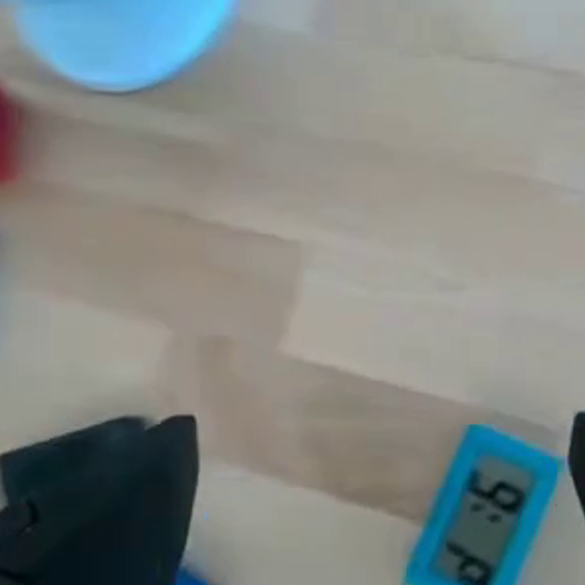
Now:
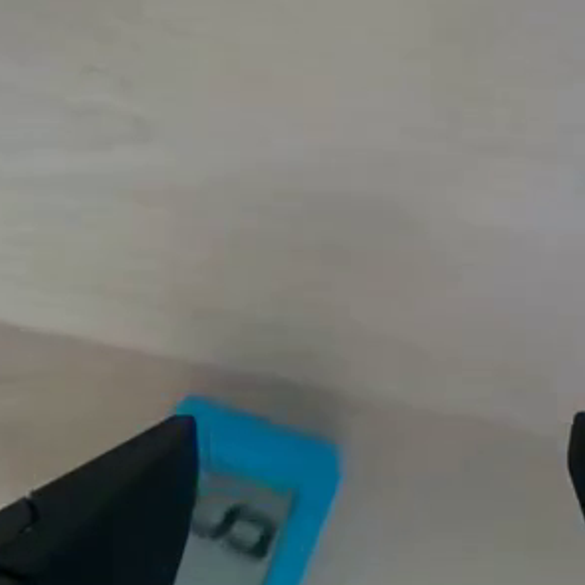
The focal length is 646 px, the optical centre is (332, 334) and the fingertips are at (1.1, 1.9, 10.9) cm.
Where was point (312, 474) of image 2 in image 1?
[543, 469]
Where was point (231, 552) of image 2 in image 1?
[495, 506]
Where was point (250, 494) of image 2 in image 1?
[508, 476]
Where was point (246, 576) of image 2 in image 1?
[504, 523]
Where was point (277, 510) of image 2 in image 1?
[524, 486]
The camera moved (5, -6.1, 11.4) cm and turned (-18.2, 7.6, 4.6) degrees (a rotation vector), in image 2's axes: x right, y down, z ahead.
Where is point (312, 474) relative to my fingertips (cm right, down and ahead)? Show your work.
In image 1: (543, 469)
Lens distortion: small
Corrected for the turn = (543, 469) rotated by (18.2, -7.6, -4.6) degrees = (451, 247)
Shift in y = 247 - 474 = -227 px
Pixels from centre = 247 - 334 = -87 px
Depth = (focal length * move down - pixels from centre * move ahead) / shift = (646 * (-6.1) - (-87) * 11.4) / (-227) = (-3940.6 - (-991.8)) / (-227) = -2948.8 / (-227) = 13.0 cm
Right of the camera = (x - centre x) * depth / focal length = (312 - 332) * 13.0 / 646 = -0.4 cm
Down from the camera = (y - centre y) * depth / focal length = (474 - 334) * 13.0 / 646 = 2.8 cm
From the fingertips = (right, down, depth) - fingertips = (-0.4, 2.8, 13.0) - (1.1, 1.9, 10.9) = (-1.5, 0.9, 2.1) cm
Between the fingers? no
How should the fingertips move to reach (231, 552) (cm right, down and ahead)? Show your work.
In image 1: (495, 506)
Lens distortion: small
Corrected for the turn = (495, 506) rotated by (18.2, -7.6, -4.6) degrees = (407, 286)
Shift in y = 286 - 552 = -266 px
Pixels from centre = 286 - 334 = -48 px
Depth = (focal length * move down - pixels from centre * move ahead) / shift = (646 * (-6.1) - (-48) * 11.4) / (-266) = (-3940.6 - (-547.2)) / (-266) = -3393.4 / (-266) = 12.8 cm
Right of the camera = (x - centre x) * depth / focal length = (231 - 332) * 12.8 / 646 = -2.0 cm
Down from the camera = (y - centre y) * depth / focal length = (552 - 334) * 12.8 / 646 = 4.3 cm
From the fingertips = (right, down, depth) - fingertips = (-2.0, 4.3, 12.8) - (1.1, 1.9, 10.9) = (-3.1, 2.4, 1.9) cm
Between the fingers? no
